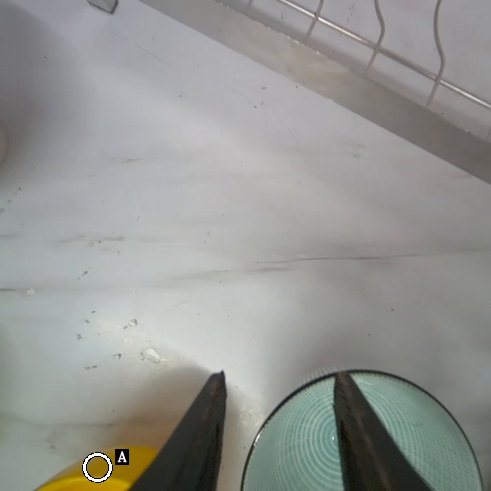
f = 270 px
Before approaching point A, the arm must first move 89 millimetres left and 73 millimetres down.
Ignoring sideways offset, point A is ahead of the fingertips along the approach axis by 12 millimetres.
